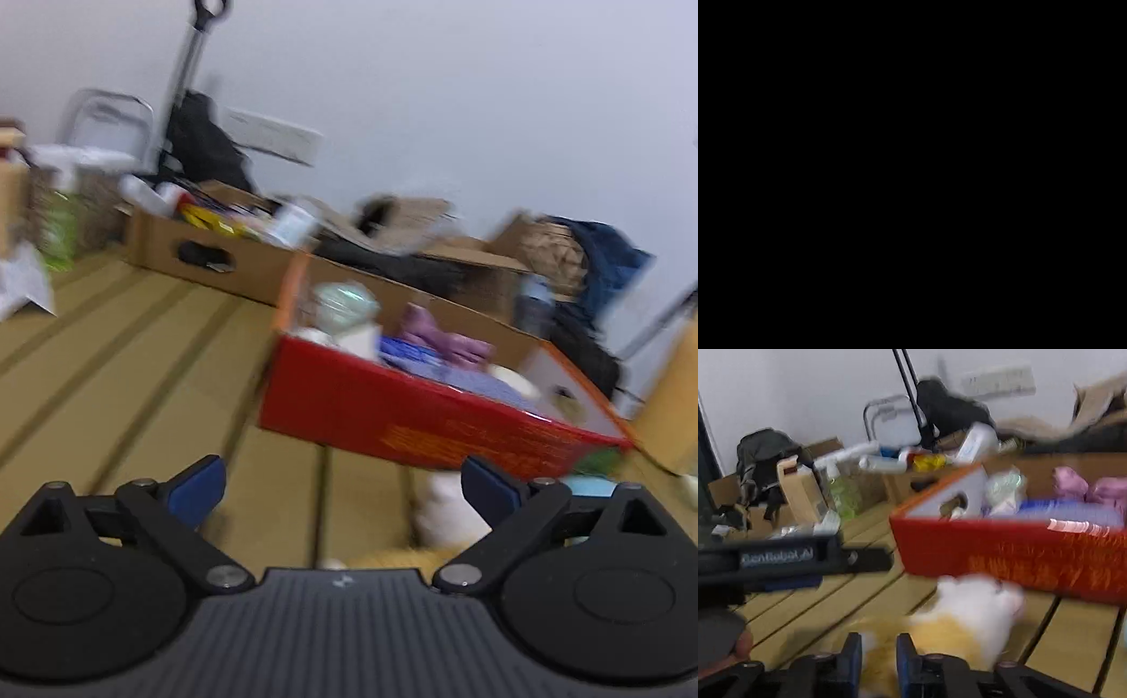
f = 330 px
Query: Could you check if the red cardboard box @ (1036,562) is closer to the camera than 6 in?
[a] Yes
[b] No
Result: b
Query: Could you check if the wooden slat floor @ (1081,642) is closer to the camera than 18 in?
[a] No
[b] Yes
Result: b
Query: Could you check if the blue cloth @ (1067,512) is closer to the camera than 6 in?
[a] Yes
[b] No
Result: b
Query: Could you check if the point at (818,478) is closer to the camera than 19 in?
[a] No
[b] Yes
Result: a
